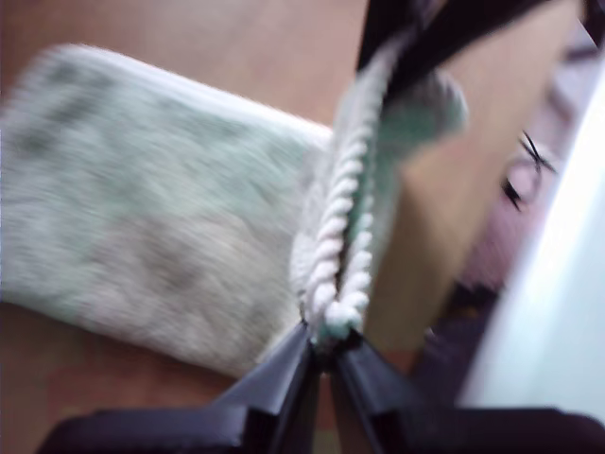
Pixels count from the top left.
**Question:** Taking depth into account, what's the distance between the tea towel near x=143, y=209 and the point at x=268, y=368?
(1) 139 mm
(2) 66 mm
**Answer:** 1

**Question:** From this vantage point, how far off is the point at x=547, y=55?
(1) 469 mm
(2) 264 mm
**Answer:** 2

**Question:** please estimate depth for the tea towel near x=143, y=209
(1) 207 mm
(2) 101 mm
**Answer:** 1

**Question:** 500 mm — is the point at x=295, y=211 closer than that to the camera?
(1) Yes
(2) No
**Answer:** 1

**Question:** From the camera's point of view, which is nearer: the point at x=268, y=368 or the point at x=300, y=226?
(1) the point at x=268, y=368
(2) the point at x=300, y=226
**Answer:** 1

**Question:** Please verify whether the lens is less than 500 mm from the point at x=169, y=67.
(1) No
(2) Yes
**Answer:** 2

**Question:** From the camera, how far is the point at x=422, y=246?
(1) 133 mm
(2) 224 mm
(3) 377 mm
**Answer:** 2

